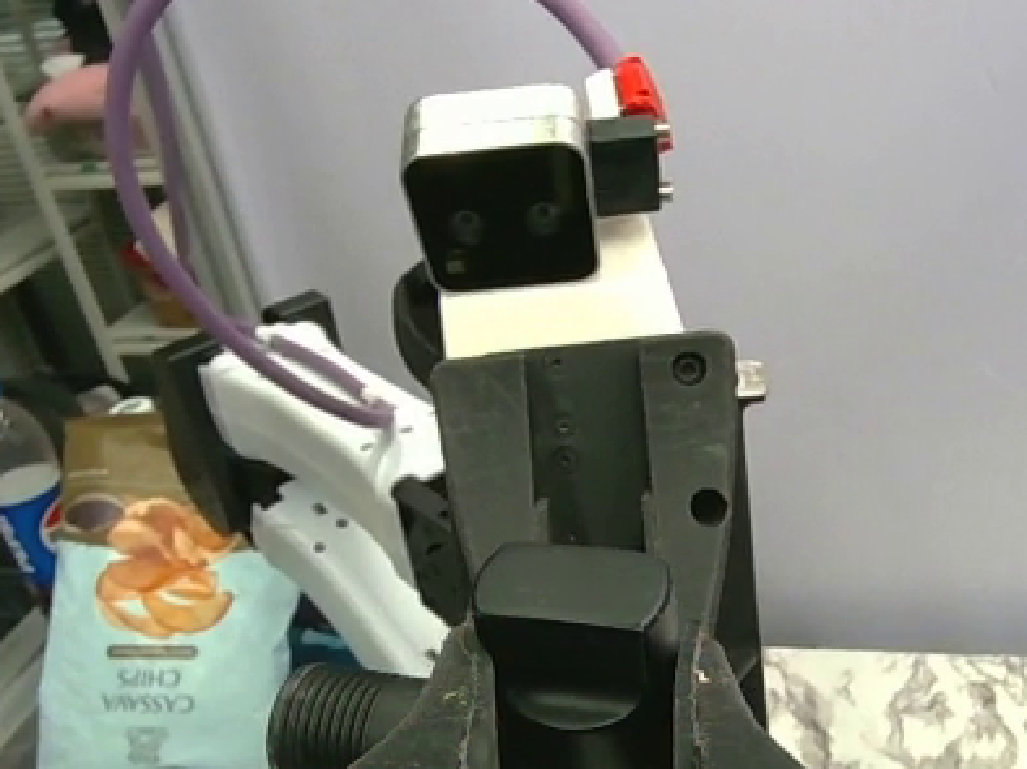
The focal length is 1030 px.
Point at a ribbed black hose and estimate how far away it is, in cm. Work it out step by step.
Location: (334, 715)
Edges: (268, 759), (380, 674)
Size in pixels = sqrt((380 - 268)**2 + (759 - 674)**2) = 141 px
Real size ~ 2.0 cm
Distance = focal length * real size / size in pixels = 1030 * 2.0 / 141 = 14.6 cm
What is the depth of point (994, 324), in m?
0.640
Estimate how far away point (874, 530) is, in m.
0.743
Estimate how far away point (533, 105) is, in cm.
22.8
